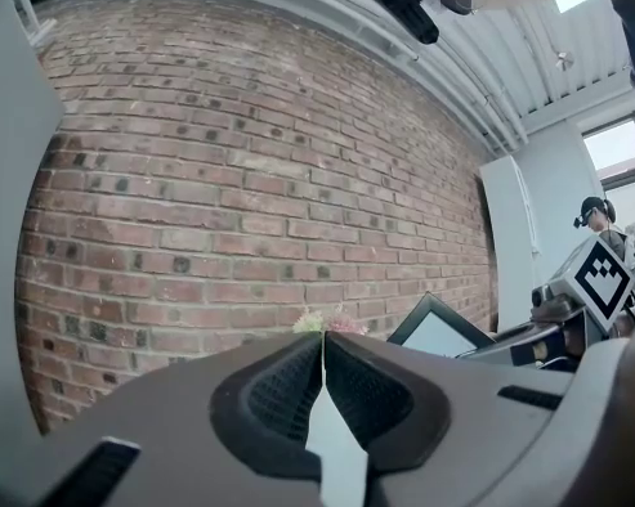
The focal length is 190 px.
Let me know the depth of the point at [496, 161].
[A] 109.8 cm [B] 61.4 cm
A

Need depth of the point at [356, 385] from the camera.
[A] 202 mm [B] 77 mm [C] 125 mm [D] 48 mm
B

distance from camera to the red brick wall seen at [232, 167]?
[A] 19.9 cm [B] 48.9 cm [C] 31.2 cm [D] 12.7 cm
B

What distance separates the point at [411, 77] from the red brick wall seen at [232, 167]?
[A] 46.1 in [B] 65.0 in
B

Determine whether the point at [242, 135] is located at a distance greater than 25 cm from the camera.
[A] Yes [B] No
A

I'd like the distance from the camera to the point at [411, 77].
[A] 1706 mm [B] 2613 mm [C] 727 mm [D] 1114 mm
D

